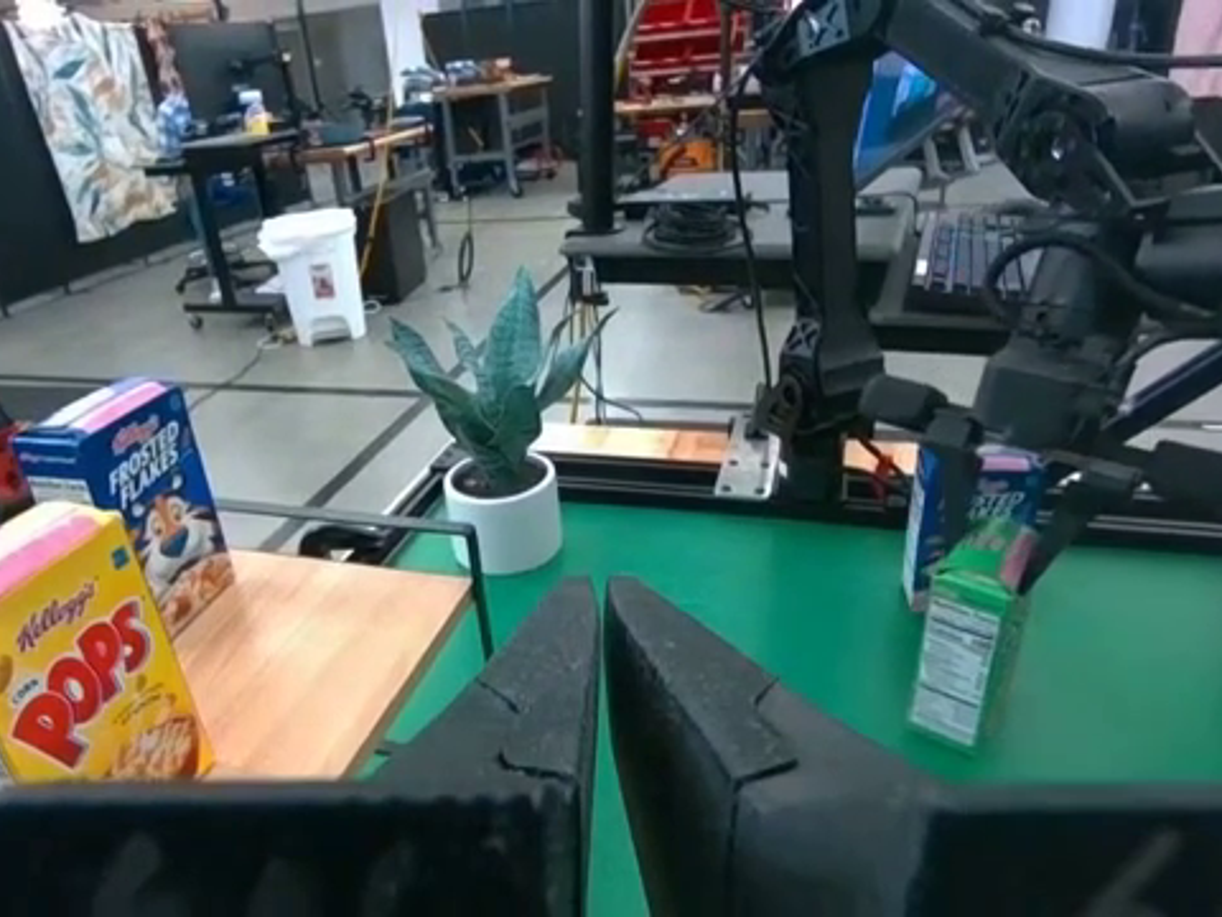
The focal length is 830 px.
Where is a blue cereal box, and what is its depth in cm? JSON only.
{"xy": [113, 454], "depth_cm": 38.4}
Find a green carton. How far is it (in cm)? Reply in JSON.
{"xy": [978, 599], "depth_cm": 44.6}
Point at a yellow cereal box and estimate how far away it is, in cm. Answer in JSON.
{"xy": [21, 645], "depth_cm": 26.2}
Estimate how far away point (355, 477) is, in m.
2.81
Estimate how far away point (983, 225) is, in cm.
125.6
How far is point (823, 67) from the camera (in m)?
0.59
